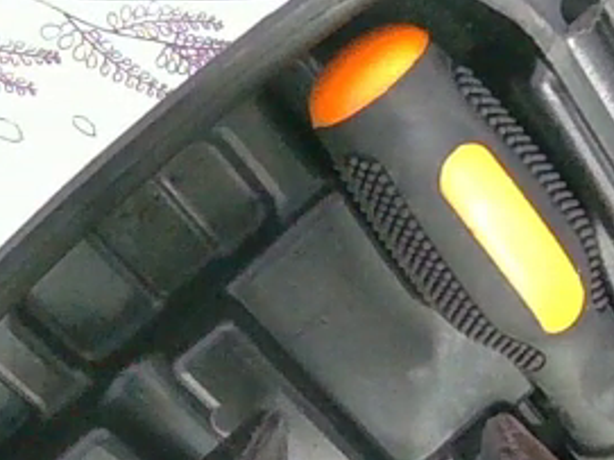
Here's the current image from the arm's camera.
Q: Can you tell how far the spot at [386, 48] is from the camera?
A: I'd say 138 mm.
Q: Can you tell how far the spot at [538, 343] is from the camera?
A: I'd say 152 mm.
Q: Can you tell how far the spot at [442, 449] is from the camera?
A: I'd say 166 mm.
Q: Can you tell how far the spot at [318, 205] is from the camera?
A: I'd say 151 mm.
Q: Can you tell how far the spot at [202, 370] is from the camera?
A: I'd say 151 mm.
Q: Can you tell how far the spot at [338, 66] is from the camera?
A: I'd say 139 mm.
